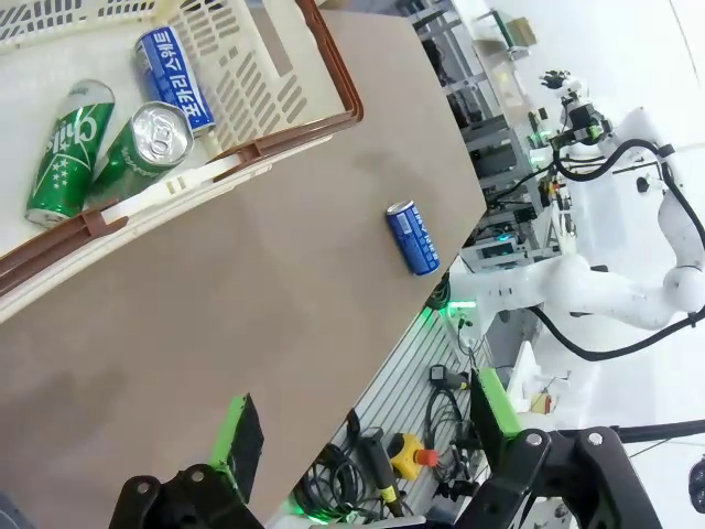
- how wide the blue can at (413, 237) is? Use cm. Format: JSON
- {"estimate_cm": 5.7}
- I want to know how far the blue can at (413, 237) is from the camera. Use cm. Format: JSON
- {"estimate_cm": 69.4}
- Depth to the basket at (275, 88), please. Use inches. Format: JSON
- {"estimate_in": 13.5}
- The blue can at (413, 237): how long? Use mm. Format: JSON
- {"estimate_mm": 136}
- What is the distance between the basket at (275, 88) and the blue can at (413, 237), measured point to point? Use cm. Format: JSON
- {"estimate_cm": 40.9}
